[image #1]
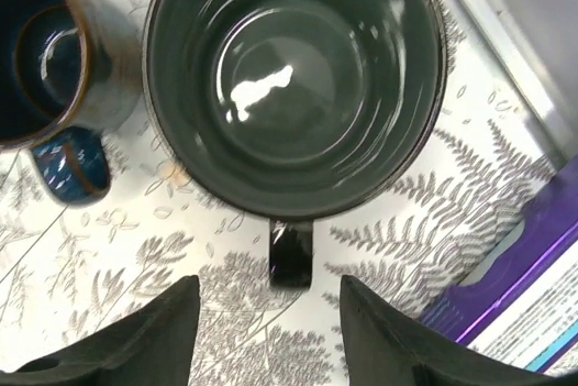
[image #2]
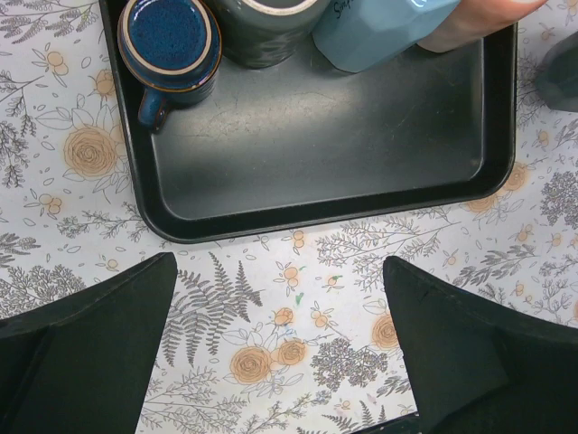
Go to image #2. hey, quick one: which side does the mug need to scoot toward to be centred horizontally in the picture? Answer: right
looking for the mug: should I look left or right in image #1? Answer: left
